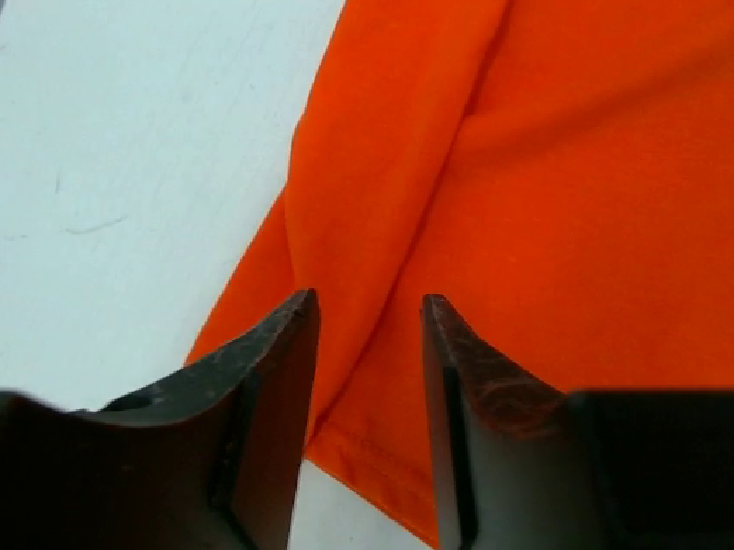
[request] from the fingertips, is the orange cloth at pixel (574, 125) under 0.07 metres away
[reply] No.
